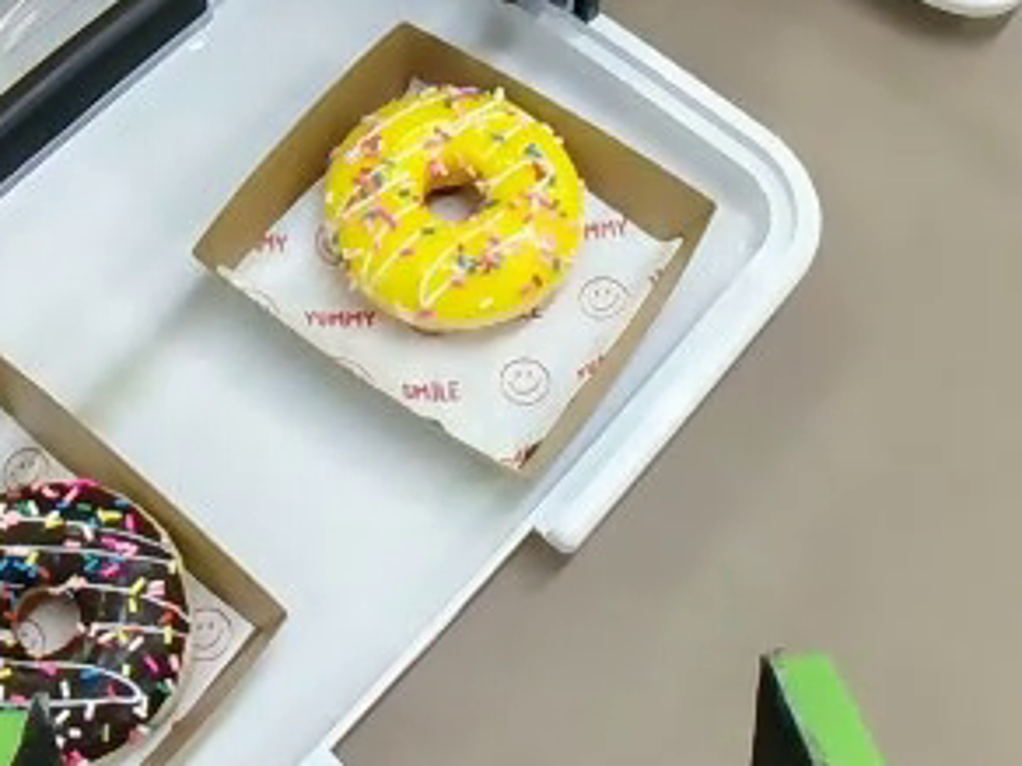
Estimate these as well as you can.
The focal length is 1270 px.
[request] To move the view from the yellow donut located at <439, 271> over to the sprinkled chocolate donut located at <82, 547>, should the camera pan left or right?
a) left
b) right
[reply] a
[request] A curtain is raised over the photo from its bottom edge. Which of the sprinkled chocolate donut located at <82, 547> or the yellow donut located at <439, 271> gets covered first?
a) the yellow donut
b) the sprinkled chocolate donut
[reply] b
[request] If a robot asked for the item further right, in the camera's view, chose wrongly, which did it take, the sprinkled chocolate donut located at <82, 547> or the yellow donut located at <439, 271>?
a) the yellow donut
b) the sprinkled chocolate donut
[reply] b
